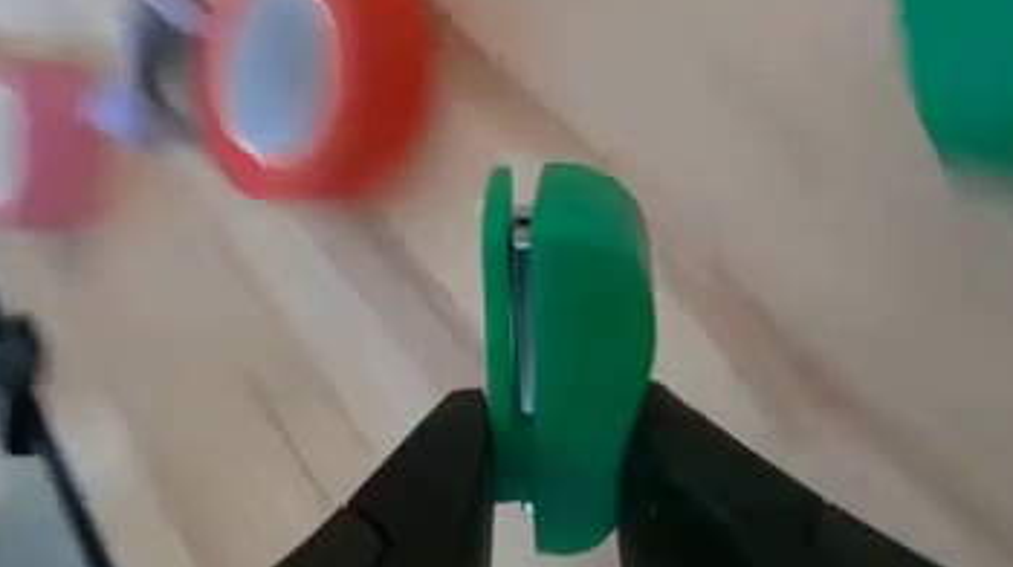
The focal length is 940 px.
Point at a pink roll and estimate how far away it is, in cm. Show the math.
Position in the image: (36, 146)
Edge pixels: (37, 62), (37, 229)
Size in pixels = 229 - 62 = 167 px
True size ≈ 5.9 cm
Depth = focal length · true size / size in pixels = 940 · 5.9 / 167 = 33.2 cm
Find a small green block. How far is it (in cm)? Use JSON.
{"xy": [1002, 67], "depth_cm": 11.3}
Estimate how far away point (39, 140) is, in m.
0.319
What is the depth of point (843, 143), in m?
0.148
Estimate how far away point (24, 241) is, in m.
0.378
